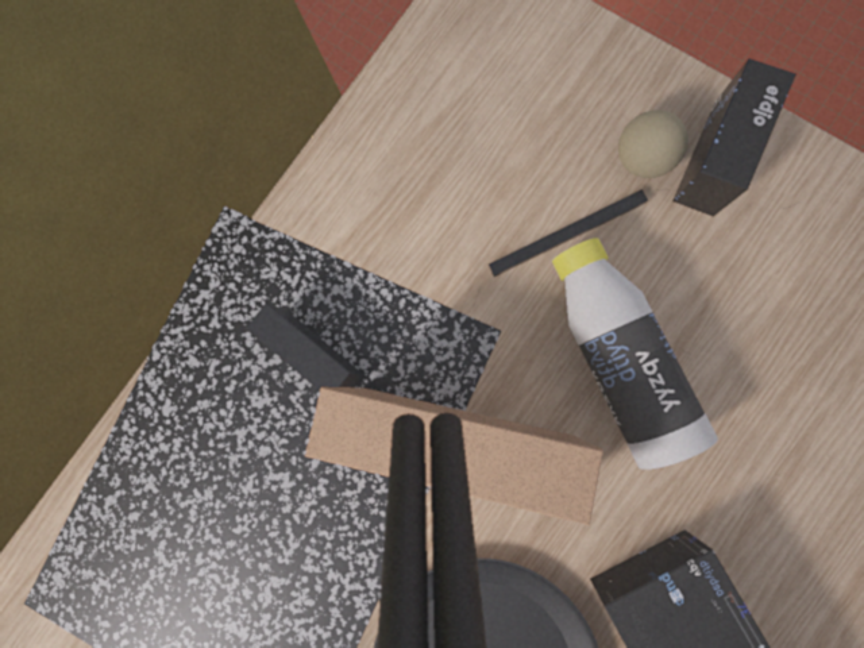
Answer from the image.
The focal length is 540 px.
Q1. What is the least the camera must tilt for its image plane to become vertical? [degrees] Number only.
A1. 80

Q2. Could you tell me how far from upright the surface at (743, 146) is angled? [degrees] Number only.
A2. 90

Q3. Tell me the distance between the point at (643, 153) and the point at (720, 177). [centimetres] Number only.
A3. 4.5

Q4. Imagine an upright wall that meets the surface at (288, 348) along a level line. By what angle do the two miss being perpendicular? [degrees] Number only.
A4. 0

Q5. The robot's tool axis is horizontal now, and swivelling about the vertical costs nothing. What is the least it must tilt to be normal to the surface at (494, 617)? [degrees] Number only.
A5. 90

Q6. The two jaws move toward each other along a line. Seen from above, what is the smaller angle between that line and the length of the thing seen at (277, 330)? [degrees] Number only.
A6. 40

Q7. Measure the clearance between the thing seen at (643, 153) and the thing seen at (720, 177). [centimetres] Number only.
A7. 0.7

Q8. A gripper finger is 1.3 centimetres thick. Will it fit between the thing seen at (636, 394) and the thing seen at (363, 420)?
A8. Yes.

